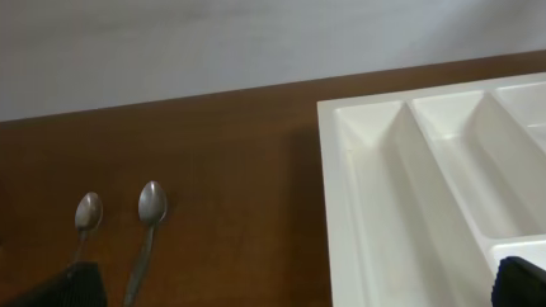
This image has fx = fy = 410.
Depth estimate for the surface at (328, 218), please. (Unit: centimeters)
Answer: 28.0 centimeters
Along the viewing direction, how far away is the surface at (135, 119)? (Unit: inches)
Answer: 24.0 inches
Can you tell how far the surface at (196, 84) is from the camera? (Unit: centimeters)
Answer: 64.0 centimeters
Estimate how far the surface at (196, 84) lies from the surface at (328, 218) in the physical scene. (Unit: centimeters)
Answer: 42.0 centimeters
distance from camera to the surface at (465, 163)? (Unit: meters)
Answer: 0.390 meters
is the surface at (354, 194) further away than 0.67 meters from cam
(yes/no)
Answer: no
